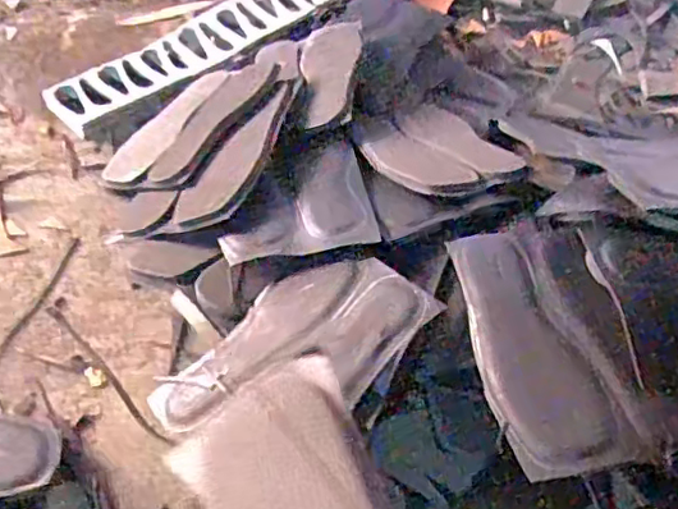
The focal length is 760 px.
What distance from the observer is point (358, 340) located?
0.711 meters

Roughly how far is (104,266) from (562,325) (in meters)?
0.508

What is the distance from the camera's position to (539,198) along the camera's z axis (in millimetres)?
785

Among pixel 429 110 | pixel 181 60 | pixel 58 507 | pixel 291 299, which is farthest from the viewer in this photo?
pixel 181 60

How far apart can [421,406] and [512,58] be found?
663 millimetres

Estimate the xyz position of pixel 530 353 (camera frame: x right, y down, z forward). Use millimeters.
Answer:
(176, 91, 696)

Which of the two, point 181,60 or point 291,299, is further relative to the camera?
point 181,60

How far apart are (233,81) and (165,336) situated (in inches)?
14.47

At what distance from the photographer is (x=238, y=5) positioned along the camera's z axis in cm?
111.5

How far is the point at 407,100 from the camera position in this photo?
0.985 metres

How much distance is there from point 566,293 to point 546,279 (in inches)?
0.89

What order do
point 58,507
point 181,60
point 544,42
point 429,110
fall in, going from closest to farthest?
1. point 58,507
2. point 429,110
3. point 181,60
4. point 544,42

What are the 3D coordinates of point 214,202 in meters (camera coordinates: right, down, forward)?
(-0.136, -0.057, 0.824)

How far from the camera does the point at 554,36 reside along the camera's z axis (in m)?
1.189

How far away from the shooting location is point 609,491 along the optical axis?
0.699m

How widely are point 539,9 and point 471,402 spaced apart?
778 millimetres

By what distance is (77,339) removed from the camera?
2.620ft

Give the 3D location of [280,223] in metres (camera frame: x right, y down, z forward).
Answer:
(-0.062, -0.034, 0.808)

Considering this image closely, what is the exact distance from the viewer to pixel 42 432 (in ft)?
2.264

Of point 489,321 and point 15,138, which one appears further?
point 15,138

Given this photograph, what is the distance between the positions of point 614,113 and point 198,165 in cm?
62.3

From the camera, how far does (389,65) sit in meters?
1.042

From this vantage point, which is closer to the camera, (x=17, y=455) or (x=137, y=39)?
(x=17, y=455)
